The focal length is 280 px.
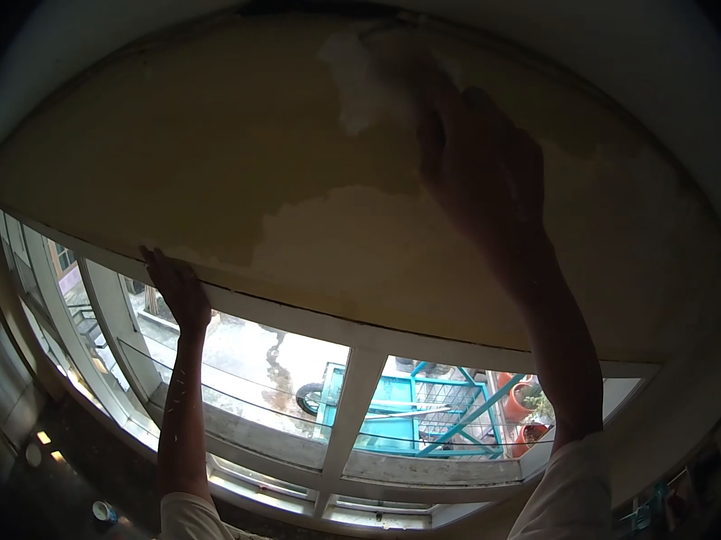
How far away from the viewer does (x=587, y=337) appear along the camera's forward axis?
0.180 m

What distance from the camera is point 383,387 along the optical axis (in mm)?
1764

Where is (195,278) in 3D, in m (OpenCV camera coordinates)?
(-0.235, 0.011, 0.343)

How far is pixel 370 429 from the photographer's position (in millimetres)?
1510

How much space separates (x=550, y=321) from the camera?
0.170 meters

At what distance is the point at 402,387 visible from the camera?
1.808 meters

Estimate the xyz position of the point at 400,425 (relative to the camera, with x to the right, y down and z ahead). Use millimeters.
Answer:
(247, 986, 1539)

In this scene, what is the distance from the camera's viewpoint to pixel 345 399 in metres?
0.423

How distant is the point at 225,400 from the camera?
2635 mm

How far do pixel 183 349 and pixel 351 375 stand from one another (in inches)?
10.30

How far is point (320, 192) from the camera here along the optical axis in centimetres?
24.1

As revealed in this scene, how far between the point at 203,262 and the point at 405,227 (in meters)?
0.235

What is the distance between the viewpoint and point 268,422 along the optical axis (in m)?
2.374

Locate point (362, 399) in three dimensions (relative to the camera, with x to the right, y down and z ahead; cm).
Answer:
(0.2, 20.9, 41.4)
